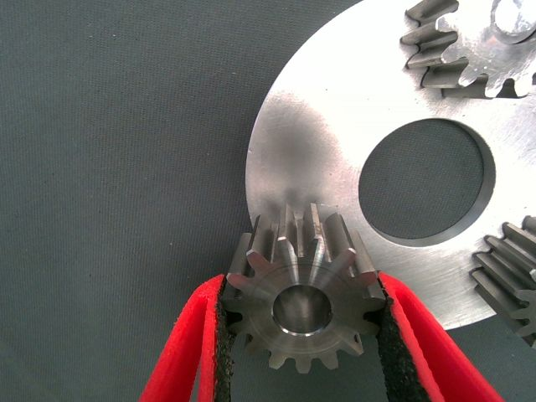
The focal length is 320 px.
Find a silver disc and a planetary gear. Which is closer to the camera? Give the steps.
Silver disc: at (347, 90), depth: about 10.4 cm
Planetary gear: at (302, 278), depth: about 8.1 cm
Comparison: 8.1 < 10.4
Answer: planetary gear
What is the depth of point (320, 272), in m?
0.08
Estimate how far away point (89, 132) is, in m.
0.12
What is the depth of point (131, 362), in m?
0.16
